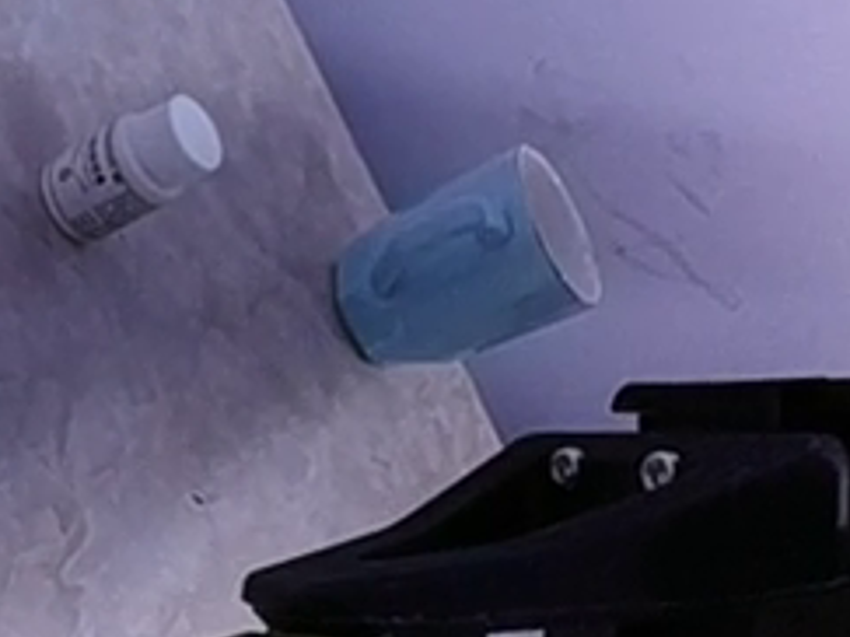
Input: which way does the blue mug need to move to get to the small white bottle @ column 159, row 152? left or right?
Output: left
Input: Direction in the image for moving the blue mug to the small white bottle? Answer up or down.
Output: up
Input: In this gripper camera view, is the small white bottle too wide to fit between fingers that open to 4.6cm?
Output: No
